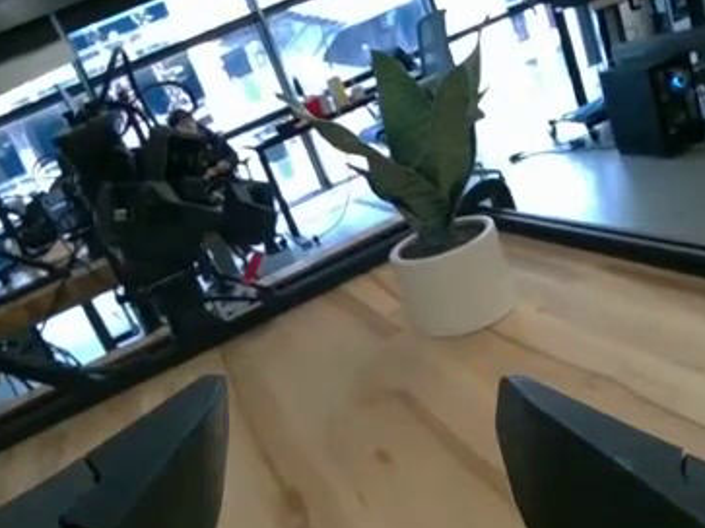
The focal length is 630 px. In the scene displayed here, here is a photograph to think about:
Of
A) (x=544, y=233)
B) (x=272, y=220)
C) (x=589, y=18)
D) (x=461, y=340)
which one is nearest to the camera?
(x=461, y=340)

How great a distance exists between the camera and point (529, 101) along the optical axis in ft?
14.318

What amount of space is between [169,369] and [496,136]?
13.009ft

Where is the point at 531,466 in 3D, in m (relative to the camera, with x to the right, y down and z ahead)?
(0.027, 0.030, 0.094)

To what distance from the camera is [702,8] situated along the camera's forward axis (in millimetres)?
3447

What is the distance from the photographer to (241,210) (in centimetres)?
61.6

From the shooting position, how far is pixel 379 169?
1.734ft

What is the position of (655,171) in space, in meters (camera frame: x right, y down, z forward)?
(1.473, -0.446, 3.170)

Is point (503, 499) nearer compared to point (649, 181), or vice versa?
point (503, 499)

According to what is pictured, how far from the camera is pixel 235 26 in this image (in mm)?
4435

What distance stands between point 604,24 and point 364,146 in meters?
3.918

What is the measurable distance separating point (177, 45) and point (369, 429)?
4.393 metres

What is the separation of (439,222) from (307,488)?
25.1 cm

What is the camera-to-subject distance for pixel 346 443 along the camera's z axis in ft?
1.484

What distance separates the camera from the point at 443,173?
52.8 centimetres

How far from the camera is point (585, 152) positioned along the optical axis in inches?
153.47

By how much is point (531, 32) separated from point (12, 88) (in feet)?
11.517

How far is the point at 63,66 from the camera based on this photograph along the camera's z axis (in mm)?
4299

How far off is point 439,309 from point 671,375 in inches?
7.70

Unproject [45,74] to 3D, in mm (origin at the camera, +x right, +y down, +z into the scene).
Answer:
(-2101, -1296, 4282)

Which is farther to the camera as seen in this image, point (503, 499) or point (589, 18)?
point (589, 18)

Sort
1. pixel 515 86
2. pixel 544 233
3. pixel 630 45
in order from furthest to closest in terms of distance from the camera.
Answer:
1. pixel 515 86
2. pixel 630 45
3. pixel 544 233
